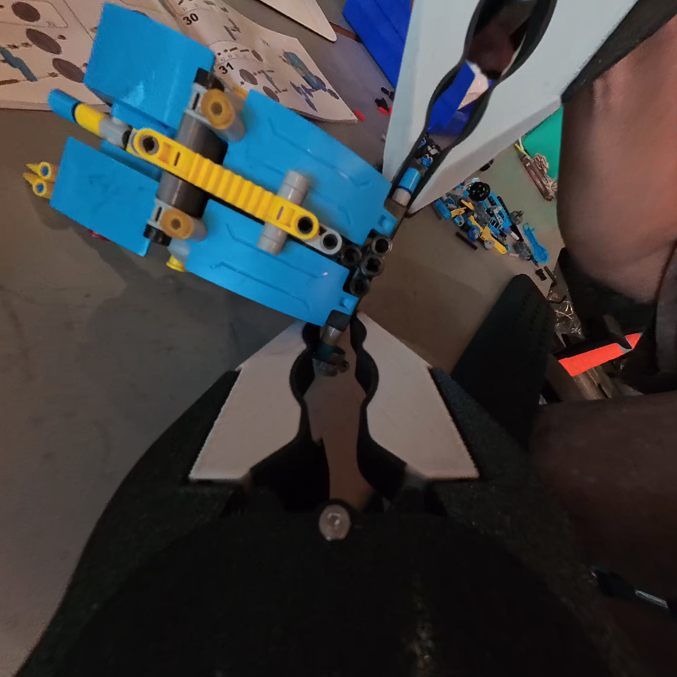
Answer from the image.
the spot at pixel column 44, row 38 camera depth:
6.5in
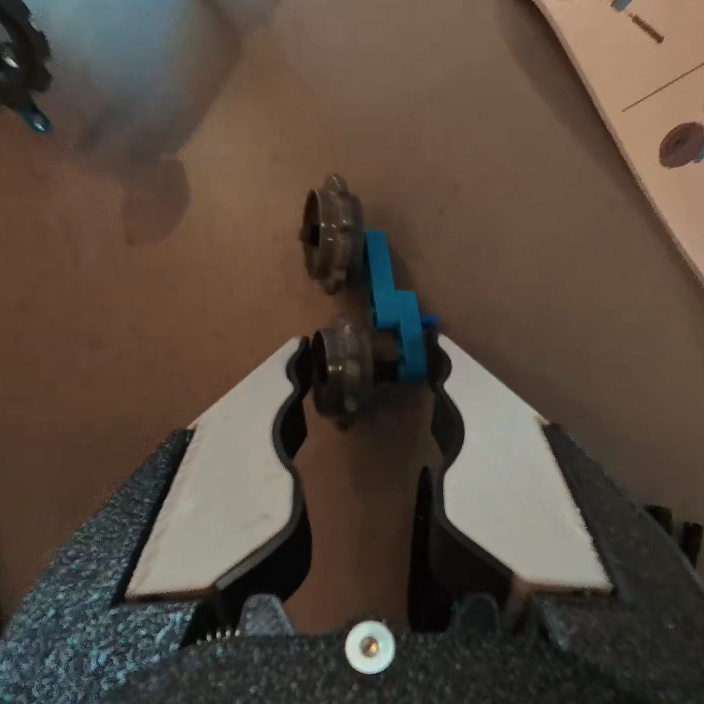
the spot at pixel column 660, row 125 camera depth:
5.6in
